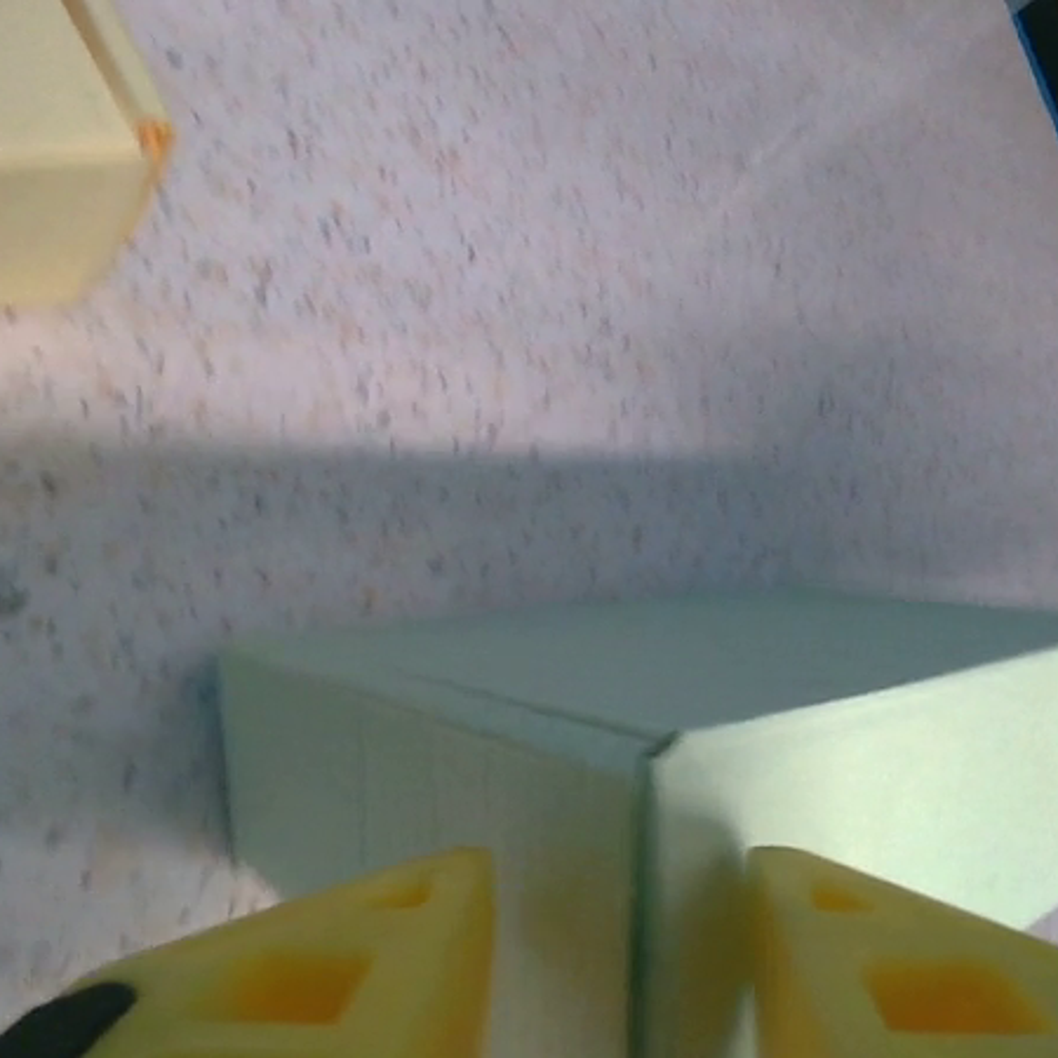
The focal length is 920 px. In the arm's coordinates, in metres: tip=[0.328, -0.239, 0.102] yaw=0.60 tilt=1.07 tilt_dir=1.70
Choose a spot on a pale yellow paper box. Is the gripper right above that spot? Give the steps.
Pale yellow paper box: at (10, 130)
Spot straight below the gripper: (616, 899)
Gap right in the image: about -0.072 m
Gap up in the image: about 0.100 m
Image right, in the arm's axes = (cos(yaw), sin(yaw)) = (cos(0.60), sin(0.60)) = (0.825, 0.565)
Image up, in the arm's axes = (-sin(yaw), cos(yaw)) = (-0.565, 0.825)
Move = gap right * image right + gap up * image up = -0.072 * (0.825, 0.565) + 0.100 * (-0.565, 0.825) = (-0.116, 0.042) m
Target = tip + move = (0.328, -0.239) + (-0.116, 0.042) = (0.212, -0.197) m
Length of the move = sqrt((-0.116)^2 + 0.042^2) = 0.123 m
Lined up (within 0.02 m)? 0.123 >= 0.02, so no
